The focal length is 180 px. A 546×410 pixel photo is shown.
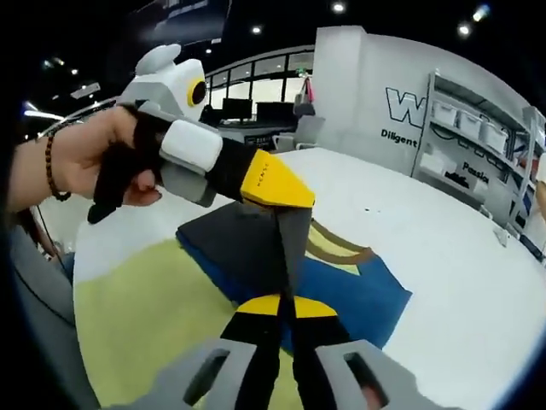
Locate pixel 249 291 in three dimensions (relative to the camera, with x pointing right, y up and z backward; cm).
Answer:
(-3.8, -8.8, -18.8)

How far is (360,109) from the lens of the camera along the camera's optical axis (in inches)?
79.81

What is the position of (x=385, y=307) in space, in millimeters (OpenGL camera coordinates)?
(119, -109, -166)

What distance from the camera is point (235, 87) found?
3.726 metres

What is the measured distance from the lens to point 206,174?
88 mm

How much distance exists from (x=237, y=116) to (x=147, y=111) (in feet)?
9.524

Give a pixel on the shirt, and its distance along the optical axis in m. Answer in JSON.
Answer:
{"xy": [256, 256], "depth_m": 0.235}

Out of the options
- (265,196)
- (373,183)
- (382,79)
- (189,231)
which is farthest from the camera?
(382,79)

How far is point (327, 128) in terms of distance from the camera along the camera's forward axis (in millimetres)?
2250

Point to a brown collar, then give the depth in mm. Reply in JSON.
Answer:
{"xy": [337, 248], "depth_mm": 267}

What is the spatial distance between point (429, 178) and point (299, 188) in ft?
7.375

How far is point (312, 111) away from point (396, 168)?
1779 millimetres

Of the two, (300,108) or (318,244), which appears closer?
(318,244)

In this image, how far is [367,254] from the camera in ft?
0.823

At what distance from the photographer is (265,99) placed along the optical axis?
132.86 inches

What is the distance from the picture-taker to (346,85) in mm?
1829

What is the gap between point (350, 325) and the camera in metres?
0.150

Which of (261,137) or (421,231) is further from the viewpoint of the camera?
(261,137)

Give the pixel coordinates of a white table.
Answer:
(444,256)

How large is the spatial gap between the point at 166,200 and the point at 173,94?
0.344 m
